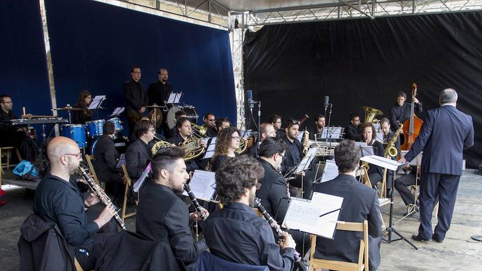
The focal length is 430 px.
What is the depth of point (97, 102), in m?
8.391
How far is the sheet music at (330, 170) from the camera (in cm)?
485.9
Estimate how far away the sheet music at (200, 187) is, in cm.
396.1
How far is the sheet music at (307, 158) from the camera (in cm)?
520.7
